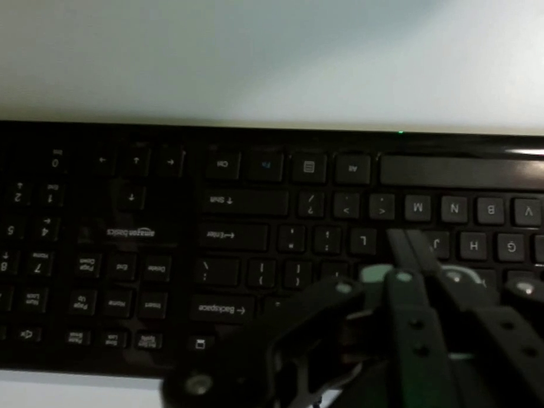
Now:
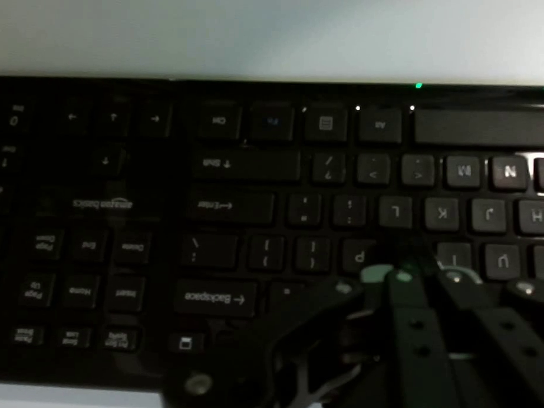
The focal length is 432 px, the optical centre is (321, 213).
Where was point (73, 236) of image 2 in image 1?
[109, 259]
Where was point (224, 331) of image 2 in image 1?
[229, 335]
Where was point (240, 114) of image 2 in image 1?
[239, 158]
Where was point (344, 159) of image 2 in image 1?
[323, 197]
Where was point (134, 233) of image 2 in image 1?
[157, 257]
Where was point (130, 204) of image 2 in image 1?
[153, 233]
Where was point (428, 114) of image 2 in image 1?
[391, 160]
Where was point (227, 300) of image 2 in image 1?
[231, 311]
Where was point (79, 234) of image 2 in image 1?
[113, 258]
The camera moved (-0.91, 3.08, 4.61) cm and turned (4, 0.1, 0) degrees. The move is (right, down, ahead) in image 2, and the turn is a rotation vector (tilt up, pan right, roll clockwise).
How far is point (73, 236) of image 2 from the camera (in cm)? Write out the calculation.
In image 1: (109, 259)
Lens distortion: small
Corrected for the turn = (109, 259) rotated by (-4, -0.1, 0) degrees = (106, 290)
Parallax in y = 290 − 236 = 54 px
Pixels from centre = 290 − 213 = 77 px
Depth = (focal length × move down − pixels from centre × move ahead) ÷ parallax = (432 × 3.08 − 77 × 4.61) ÷ 54 = (1330.56 − 354.97) ÷ 54 = 975.59 ÷ 54 = 18.1 cm
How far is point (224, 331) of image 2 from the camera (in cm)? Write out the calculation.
In image 1: (229, 335)
Lens distortion: small
Corrected for the turn = (229, 335) rotated by (-4, -0.1, 0) degrees = (226, 368)
Parallax in y = 368 − 331 = 37 px
Pixels from centre = 368 − 213 = 155 px
Depth = (focal length × move down − pixels from centre × move ahead) ÷ parallax = (432 × 3.08 − 155 × 4.61) ÷ 37 = (1330.56 − 714.55) ÷ 37 = 616.01 ÷ 37 = 16.6 cm
